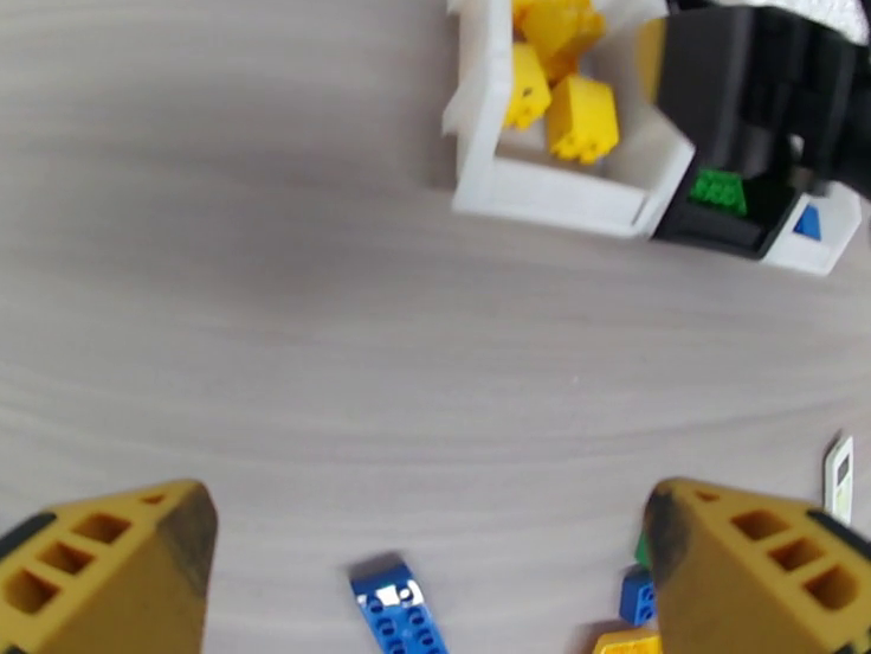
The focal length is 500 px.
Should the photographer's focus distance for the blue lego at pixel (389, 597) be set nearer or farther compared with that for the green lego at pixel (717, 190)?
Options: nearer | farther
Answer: nearer
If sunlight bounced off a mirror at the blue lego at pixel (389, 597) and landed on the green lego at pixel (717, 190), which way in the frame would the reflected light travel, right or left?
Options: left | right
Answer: right
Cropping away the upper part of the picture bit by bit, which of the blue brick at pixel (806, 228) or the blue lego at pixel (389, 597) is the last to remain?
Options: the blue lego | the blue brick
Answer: the blue lego
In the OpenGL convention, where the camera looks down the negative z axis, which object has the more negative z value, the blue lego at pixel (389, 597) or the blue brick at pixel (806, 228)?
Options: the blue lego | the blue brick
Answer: the blue brick
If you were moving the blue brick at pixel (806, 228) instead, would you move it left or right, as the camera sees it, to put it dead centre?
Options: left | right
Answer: left
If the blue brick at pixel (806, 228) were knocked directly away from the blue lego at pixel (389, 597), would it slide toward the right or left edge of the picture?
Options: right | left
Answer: right
